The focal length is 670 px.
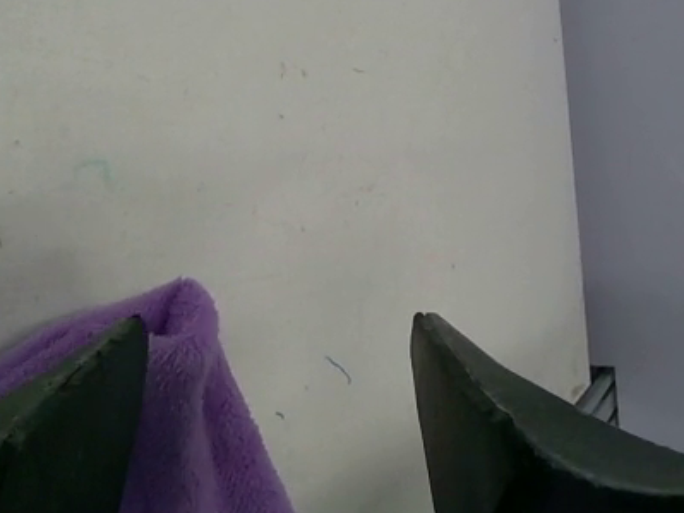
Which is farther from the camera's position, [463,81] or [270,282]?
[463,81]

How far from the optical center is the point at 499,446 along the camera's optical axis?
86 millimetres

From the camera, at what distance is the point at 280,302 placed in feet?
0.893

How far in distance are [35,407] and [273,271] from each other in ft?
0.583

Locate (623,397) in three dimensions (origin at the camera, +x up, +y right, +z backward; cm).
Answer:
(-15.1, 30.4, -74.2)

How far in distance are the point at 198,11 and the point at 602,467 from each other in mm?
213

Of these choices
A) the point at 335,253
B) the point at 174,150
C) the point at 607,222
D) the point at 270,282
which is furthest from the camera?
the point at 607,222

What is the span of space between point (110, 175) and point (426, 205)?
8.62 inches

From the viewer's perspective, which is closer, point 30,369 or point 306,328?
point 30,369

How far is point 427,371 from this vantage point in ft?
0.435

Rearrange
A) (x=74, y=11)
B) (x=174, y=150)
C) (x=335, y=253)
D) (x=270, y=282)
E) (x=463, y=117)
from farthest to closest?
(x=463, y=117) > (x=335, y=253) > (x=270, y=282) > (x=174, y=150) > (x=74, y=11)

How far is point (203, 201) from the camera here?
23.6 centimetres

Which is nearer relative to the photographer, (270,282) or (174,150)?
(174,150)

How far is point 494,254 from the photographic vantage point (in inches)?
18.70

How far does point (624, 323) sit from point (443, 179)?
0.416 meters

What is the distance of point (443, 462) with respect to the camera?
0.120m

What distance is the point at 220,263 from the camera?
0.243 meters

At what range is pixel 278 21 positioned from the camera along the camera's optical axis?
0.275 meters

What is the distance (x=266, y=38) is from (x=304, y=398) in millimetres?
150

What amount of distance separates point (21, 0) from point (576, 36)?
63.5 centimetres

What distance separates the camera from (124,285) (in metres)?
0.207

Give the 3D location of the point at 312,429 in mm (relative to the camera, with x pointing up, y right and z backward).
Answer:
(-73, -13, -289)

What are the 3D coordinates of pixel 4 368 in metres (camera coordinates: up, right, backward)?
(-0.029, -0.087, -0.170)
